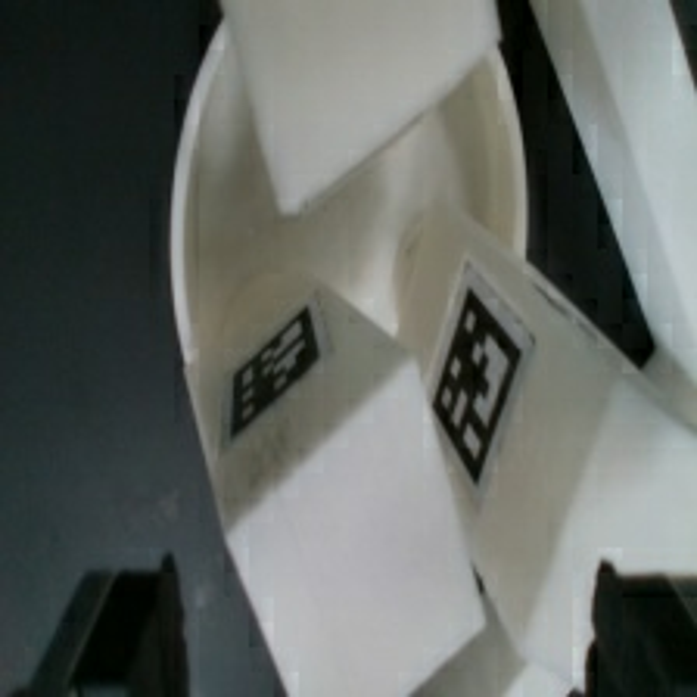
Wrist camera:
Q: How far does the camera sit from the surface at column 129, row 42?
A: Roughly 0.145 m.
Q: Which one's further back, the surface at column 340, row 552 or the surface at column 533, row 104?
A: The surface at column 533, row 104.
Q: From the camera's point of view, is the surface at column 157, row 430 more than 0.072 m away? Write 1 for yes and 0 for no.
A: 1
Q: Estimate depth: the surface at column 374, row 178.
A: Roughly 0.156 m.
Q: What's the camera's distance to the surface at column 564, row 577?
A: Roughly 0.091 m.
